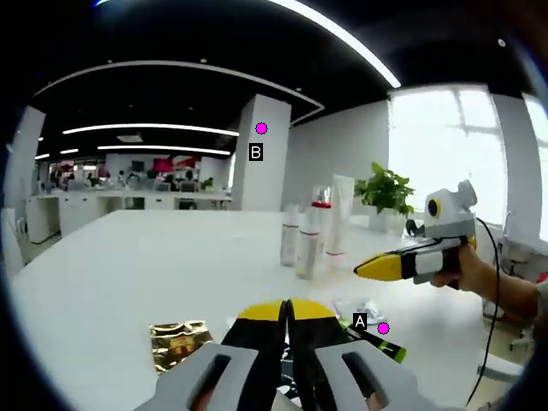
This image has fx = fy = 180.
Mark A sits 17 cm from the camera.
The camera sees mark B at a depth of 263 cm.
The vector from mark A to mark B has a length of 294 cm.
